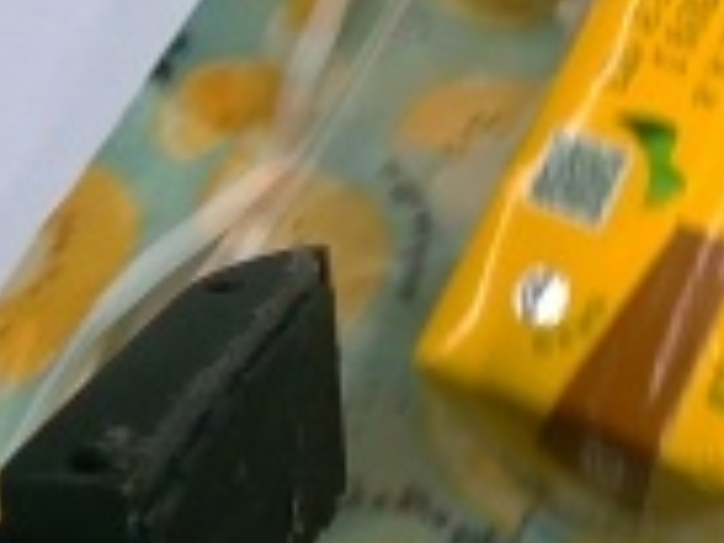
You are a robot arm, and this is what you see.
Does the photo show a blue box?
No.
